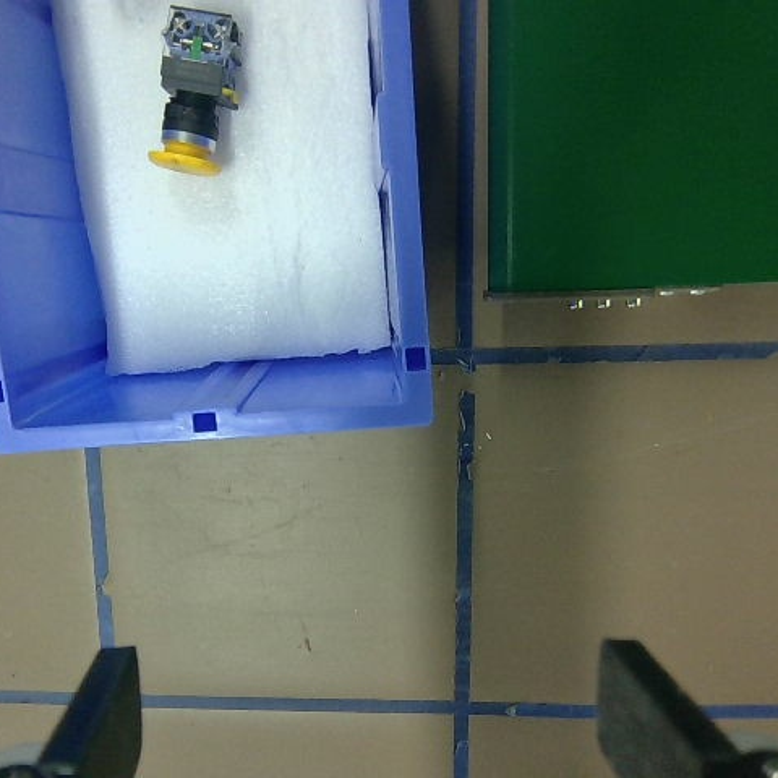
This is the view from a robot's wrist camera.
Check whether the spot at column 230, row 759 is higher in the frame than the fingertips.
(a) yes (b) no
(b) no
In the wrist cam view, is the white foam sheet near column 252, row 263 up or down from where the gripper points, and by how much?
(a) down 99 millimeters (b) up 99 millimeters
(b) up 99 millimeters
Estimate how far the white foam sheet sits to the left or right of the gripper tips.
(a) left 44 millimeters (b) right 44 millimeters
(a) left 44 millimeters
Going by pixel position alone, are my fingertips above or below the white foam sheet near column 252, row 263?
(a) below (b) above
(a) below
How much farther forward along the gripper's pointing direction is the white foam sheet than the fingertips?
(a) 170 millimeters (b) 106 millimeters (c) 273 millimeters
(c) 273 millimeters
